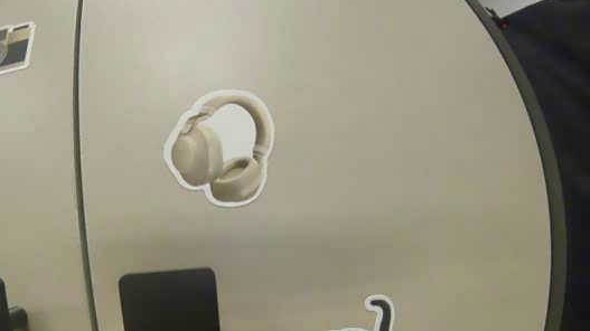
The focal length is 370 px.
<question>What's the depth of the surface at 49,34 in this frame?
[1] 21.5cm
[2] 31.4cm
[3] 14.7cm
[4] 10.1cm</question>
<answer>3</answer>
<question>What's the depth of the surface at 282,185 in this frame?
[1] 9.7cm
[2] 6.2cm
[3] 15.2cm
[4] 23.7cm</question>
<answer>3</answer>
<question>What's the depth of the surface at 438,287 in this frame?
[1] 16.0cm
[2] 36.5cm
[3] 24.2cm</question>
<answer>1</answer>
